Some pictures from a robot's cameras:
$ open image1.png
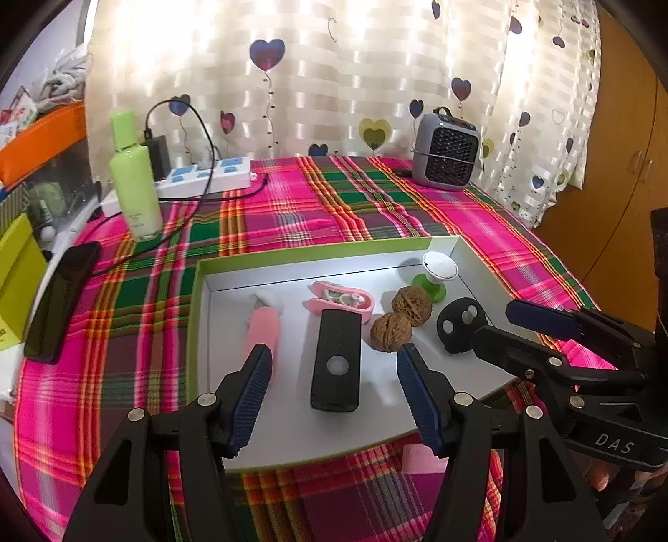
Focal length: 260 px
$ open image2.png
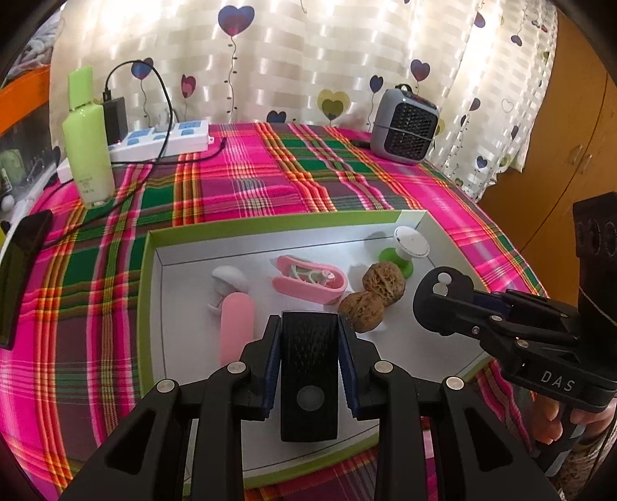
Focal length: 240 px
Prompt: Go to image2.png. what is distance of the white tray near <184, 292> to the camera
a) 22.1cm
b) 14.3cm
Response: b) 14.3cm

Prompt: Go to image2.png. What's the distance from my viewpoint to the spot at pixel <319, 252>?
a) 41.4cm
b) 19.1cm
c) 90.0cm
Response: b) 19.1cm

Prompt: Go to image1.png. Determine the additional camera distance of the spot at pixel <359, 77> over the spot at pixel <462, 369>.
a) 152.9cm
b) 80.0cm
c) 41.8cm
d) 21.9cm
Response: d) 21.9cm

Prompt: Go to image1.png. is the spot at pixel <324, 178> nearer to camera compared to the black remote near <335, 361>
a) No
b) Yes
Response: a) No

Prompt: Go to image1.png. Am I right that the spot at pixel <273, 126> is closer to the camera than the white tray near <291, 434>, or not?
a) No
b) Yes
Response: a) No

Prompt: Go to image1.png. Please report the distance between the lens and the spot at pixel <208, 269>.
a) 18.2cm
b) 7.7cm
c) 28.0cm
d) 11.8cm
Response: a) 18.2cm

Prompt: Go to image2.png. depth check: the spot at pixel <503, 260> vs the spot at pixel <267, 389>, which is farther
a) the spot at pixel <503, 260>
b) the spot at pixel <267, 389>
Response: a) the spot at pixel <503, 260>

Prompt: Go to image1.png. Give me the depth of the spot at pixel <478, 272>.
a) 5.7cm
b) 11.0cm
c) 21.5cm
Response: c) 21.5cm

